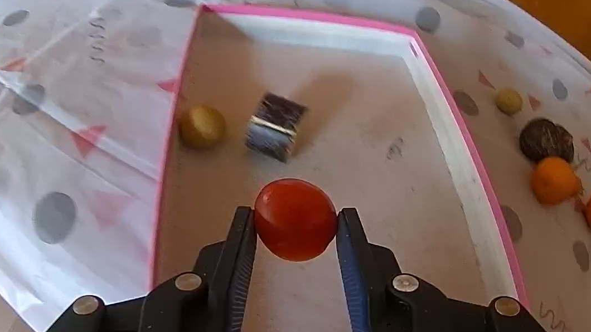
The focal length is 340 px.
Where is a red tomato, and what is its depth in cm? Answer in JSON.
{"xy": [295, 220], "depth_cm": 10.3}
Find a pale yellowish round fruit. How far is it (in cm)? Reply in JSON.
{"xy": [202, 124], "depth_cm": 18.3}
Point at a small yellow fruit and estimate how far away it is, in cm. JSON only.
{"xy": [509, 102], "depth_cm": 28.6}
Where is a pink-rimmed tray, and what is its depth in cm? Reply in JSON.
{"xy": [385, 142], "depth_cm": 23.0}
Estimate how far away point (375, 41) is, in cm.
28.4
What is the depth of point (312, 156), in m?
0.210
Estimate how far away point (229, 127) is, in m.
0.212
